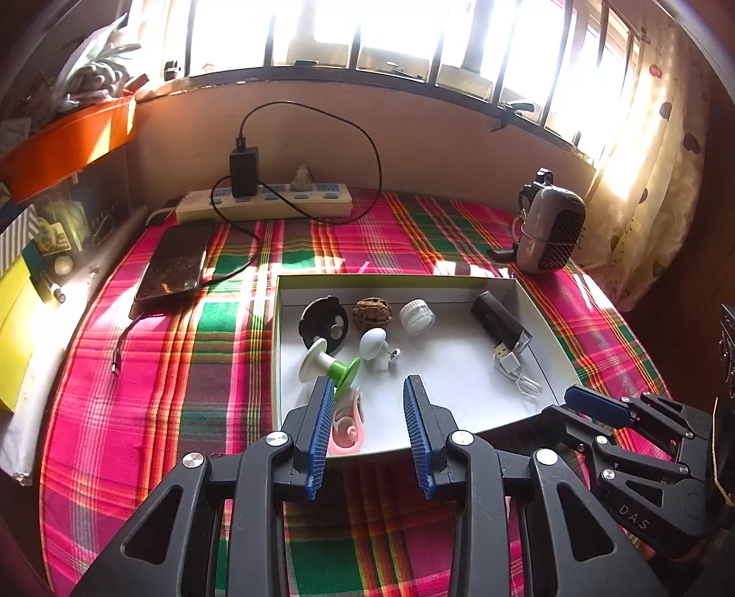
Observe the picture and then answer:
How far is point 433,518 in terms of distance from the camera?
5.50 inches

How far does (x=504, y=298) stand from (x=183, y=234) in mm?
395

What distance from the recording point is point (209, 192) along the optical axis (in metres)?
0.36

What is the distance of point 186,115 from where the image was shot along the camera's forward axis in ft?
1.01

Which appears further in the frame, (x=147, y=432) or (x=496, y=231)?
(x=496, y=231)

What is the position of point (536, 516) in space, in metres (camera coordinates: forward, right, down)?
(0.048, 0.043, 0.052)

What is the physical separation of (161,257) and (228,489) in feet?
0.98

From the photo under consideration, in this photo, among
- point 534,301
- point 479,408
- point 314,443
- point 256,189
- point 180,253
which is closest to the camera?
point 314,443

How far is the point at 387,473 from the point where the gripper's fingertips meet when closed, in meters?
0.07

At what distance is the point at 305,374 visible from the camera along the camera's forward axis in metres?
0.18

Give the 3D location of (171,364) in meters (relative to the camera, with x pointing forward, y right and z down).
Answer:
(0.185, -0.158, 0.042)

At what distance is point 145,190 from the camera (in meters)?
0.36

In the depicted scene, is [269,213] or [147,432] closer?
[147,432]

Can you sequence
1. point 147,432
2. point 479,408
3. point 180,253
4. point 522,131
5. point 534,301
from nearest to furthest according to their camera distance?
point 147,432, point 479,408, point 180,253, point 534,301, point 522,131

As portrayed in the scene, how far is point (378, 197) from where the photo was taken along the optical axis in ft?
1.52

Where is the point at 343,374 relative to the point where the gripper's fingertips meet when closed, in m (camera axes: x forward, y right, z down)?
(0.039, -0.014, 0.003)

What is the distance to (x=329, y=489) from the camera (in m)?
0.15

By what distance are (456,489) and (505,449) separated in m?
0.15

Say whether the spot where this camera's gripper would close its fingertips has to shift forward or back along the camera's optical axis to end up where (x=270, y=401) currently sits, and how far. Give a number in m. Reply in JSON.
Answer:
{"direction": "forward", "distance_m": 0.054}

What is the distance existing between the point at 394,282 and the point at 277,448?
195 millimetres

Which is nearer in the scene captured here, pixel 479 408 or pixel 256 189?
pixel 479 408

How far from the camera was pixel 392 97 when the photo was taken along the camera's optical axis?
0.37 meters

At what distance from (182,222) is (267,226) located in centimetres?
12.9

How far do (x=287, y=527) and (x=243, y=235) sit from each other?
32.4 cm

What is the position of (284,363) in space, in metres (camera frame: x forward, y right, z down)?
(0.204, -0.063, 0.039)

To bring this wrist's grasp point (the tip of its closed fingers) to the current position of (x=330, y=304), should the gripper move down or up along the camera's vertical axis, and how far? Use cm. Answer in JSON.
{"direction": "up", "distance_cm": 4.0}

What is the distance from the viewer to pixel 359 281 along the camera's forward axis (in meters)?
0.24
